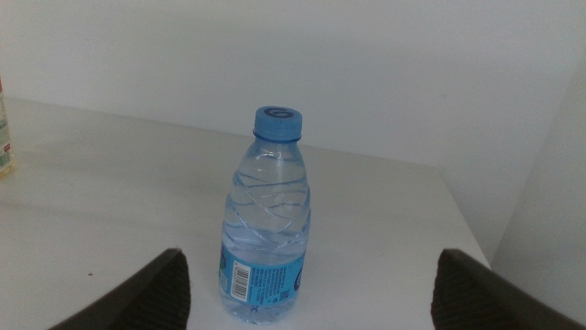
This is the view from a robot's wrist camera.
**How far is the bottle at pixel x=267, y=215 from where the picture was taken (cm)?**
I'd estimate 27.7 cm.

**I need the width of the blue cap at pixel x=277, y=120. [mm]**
My estimate is 31 mm.

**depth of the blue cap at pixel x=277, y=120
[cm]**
The blue cap at pixel x=277, y=120 sits about 26.7 cm away.

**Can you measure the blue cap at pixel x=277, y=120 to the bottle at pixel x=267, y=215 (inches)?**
Estimated: 2.5 in.

